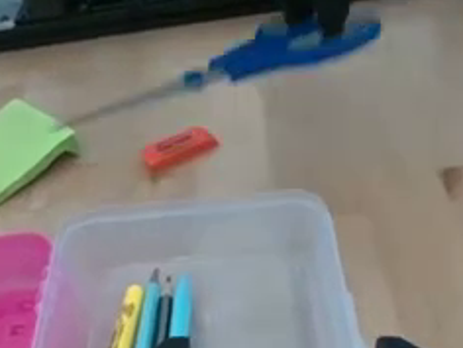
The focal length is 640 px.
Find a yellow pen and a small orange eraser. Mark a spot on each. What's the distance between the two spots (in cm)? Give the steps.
Yellow pen: pixel (130, 311), depth ≈ 30.2 cm
Small orange eraser: pixel (169, 152), depth ≈ 40.5 cm
Difference across the image ≈ 9.3 cm
Depth difference = 40.5 - 30.2 = 10.3 cm
Distance = sqrt(difference across the image^2 + depth difference^2) = sqrt(9.3^2 + 10.3^2) = 13.9 cm
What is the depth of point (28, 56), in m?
0.557
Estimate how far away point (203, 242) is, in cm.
32.3
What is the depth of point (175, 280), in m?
0.321
